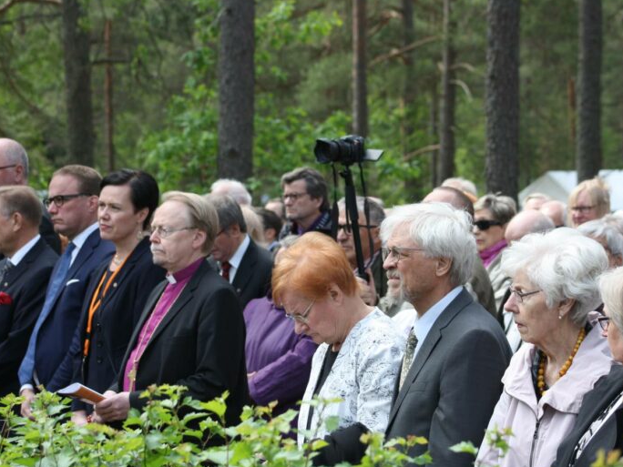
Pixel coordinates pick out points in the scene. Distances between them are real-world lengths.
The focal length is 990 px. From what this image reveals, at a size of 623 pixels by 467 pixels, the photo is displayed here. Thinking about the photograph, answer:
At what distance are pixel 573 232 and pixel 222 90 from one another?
9.01 meters

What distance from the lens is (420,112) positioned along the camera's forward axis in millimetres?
29630

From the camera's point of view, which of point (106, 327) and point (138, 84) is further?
point (138, 84)

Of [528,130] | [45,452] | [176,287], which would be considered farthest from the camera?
[528,130]

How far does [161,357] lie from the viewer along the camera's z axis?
467 centimetres

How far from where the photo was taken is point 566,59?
26.9m

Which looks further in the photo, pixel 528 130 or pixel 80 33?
pixel 528 130

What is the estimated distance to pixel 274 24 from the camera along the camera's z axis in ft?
51.9

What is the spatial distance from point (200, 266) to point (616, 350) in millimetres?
2296

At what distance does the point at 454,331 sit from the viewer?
3685mm

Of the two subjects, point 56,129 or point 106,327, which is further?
point 56,129

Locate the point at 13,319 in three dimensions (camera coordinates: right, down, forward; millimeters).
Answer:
(-1890, 542, 6262)

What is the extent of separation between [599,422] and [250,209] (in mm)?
4295

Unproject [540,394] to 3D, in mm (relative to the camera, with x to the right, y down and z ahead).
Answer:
(846, 595, 3626)

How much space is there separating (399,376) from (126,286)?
6.85 ft

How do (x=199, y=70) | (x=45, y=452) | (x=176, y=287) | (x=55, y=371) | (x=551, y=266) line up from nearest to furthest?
1. (x=45, y=452)
2. (x=551, y=266)
3. (x=176, y=287)
4. (x=55, y=371)
5. (x=199, y=70)

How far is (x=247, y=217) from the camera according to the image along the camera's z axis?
6998 mm

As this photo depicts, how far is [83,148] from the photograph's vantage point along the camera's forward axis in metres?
18.2

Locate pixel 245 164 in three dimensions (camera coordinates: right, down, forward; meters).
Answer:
(-0.84, -0.88, 12.54)

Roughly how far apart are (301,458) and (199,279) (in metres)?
2.54

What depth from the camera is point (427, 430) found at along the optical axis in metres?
3.59

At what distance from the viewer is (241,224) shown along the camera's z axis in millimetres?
6341

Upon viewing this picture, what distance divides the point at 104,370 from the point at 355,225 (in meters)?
1.58
